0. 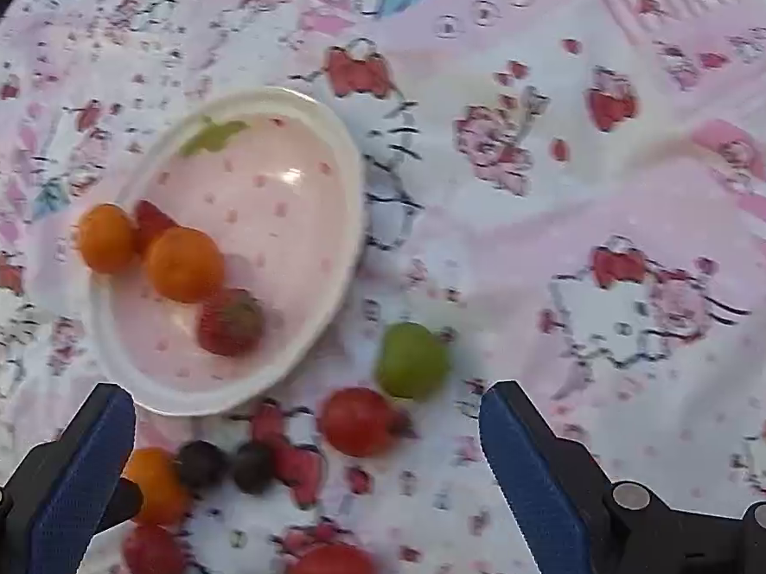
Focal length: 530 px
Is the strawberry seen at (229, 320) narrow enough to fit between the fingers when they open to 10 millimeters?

no

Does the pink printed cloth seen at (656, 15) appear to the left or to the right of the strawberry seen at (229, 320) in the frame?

right

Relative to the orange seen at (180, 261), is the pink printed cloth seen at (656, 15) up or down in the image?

up

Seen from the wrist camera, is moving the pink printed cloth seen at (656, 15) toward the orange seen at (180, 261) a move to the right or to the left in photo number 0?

left

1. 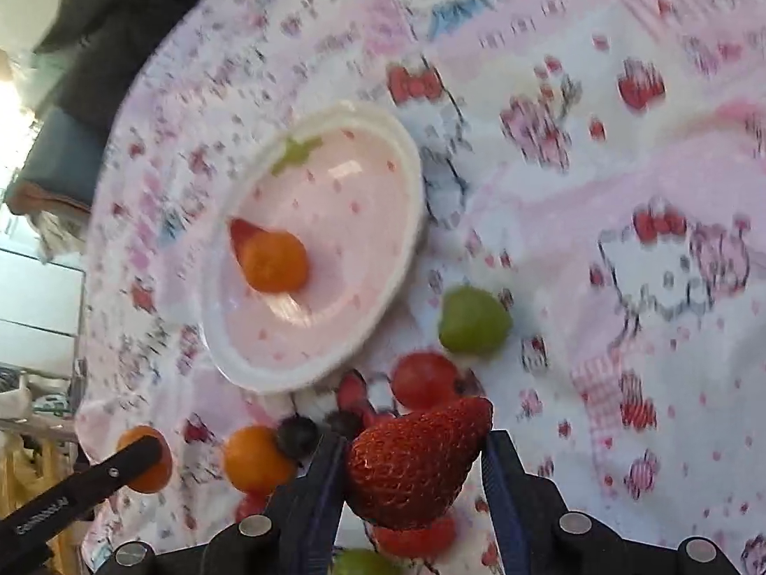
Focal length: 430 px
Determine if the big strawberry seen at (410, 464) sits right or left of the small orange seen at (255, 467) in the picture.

right

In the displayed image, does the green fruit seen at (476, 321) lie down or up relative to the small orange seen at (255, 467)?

up

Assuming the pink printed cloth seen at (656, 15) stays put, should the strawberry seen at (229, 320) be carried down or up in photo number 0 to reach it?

up

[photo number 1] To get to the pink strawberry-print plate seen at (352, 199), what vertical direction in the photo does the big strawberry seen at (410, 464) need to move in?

up

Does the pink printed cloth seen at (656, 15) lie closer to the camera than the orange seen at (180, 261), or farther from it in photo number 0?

closer

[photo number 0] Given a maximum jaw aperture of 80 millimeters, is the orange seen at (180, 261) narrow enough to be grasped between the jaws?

yes

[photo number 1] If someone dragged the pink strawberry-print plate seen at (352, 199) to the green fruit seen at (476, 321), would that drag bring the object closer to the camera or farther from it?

closer

